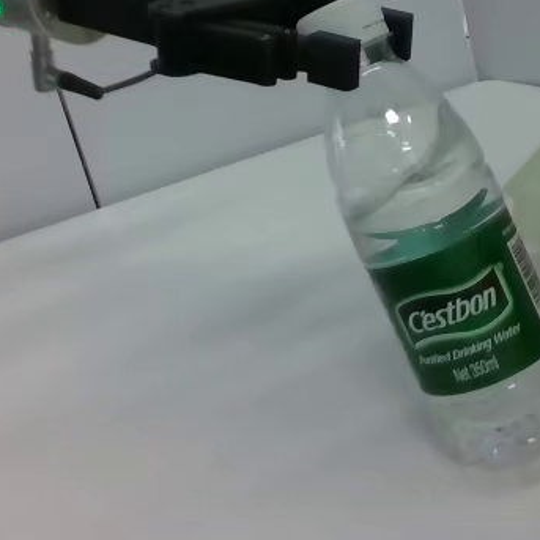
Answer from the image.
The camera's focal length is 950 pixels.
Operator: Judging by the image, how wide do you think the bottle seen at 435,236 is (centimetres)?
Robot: 5.9
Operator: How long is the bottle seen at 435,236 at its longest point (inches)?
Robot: 7.6
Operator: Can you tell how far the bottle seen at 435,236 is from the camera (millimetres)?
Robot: 354
